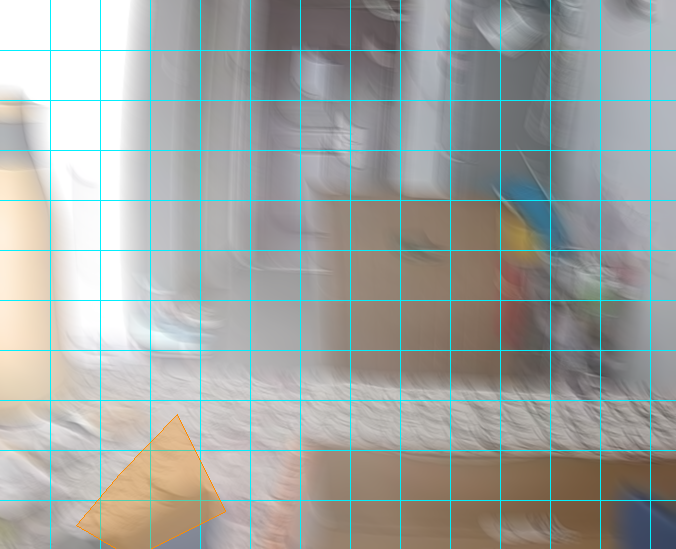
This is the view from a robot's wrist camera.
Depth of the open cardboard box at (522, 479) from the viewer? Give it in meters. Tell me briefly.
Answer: Roughly 0.40 m from the viewpoint.
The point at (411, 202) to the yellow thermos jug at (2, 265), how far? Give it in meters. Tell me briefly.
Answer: Close to 0.85 m.
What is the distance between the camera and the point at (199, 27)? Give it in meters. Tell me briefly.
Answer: 3.51 m or so.
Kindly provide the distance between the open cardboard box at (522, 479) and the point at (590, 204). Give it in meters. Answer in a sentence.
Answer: I'd say 2.31 m.
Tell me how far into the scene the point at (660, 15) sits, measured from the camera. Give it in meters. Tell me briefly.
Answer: 1.79 m, roughly.
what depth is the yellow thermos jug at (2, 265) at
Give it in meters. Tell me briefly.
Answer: Around 0.53 m.
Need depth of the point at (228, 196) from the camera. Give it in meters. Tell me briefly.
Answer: 4.37 m, roughly.
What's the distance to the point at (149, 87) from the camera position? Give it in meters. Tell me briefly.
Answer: Looks like 2.74 m.
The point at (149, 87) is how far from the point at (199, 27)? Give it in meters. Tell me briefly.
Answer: Roughly 0.99 m.
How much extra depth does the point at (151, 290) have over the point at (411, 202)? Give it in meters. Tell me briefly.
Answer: Close to 1.63 m.
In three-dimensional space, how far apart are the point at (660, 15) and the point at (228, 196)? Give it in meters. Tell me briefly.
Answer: Somewhere around 3.18 m.
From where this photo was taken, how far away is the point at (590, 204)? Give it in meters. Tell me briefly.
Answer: About 2.47 m.
